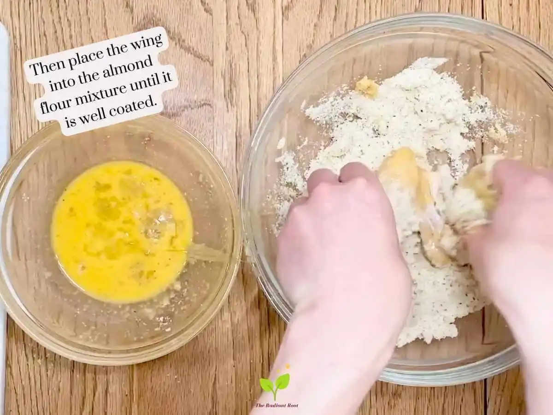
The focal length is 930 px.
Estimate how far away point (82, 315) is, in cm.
69.1
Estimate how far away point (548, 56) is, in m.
0.646
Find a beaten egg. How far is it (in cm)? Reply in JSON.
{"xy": [122, 232], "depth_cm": 68.1}
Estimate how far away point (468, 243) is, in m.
0.650
